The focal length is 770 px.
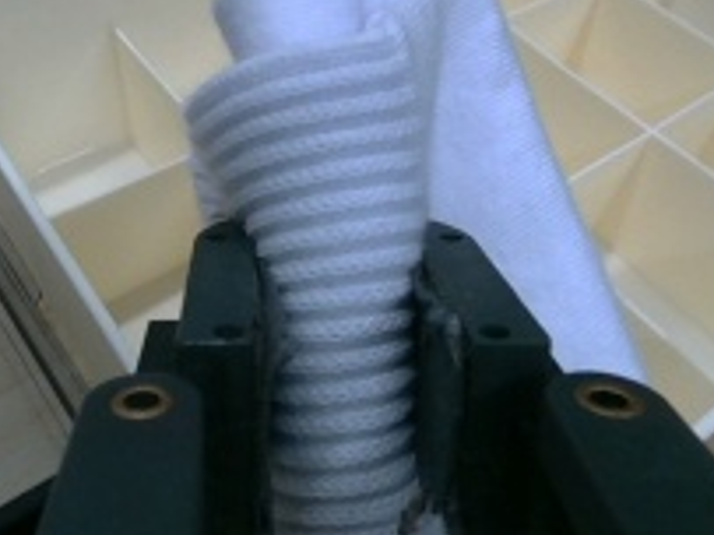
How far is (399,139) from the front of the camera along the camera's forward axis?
0.10 m

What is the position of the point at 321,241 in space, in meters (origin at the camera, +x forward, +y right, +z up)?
(0.094, -0.005, 0.003)

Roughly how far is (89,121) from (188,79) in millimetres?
39

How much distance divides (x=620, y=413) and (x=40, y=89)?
21.3cm

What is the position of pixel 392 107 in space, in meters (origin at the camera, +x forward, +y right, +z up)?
(0.094, 0.004, 0.020)

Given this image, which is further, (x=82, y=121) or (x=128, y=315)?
(x=82, y=121)

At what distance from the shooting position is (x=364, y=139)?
3.71 inches

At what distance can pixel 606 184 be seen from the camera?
242mm

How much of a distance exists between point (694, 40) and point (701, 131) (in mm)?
33

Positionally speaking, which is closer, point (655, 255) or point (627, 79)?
point (655, 255)

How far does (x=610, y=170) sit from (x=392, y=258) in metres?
0.16

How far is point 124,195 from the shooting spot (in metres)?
0.20

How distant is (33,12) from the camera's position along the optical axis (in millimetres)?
212

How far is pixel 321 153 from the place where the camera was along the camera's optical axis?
9.4 centimetres

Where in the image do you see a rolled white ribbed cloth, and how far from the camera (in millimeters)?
[321, 209], 94 millimeters

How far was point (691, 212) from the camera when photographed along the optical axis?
0.24 metres

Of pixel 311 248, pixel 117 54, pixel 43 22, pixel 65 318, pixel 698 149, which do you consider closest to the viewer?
pixel 311 248

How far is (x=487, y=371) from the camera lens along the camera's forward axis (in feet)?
0.25
